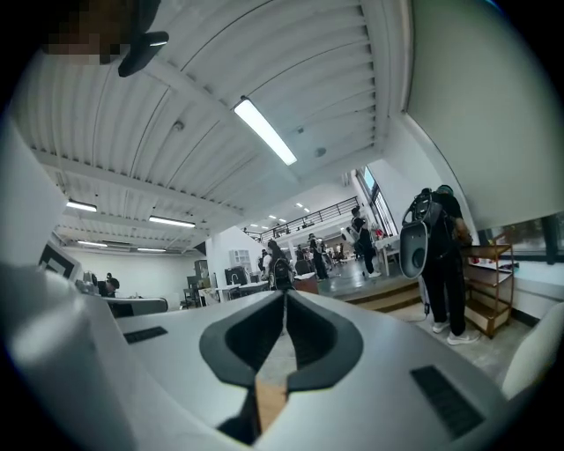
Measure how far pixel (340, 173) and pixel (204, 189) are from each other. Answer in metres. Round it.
2.87
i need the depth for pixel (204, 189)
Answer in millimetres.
2459
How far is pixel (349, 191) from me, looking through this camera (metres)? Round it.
4.91
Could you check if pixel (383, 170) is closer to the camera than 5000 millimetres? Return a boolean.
True
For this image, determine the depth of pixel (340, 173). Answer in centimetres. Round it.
261
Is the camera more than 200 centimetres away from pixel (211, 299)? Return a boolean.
True
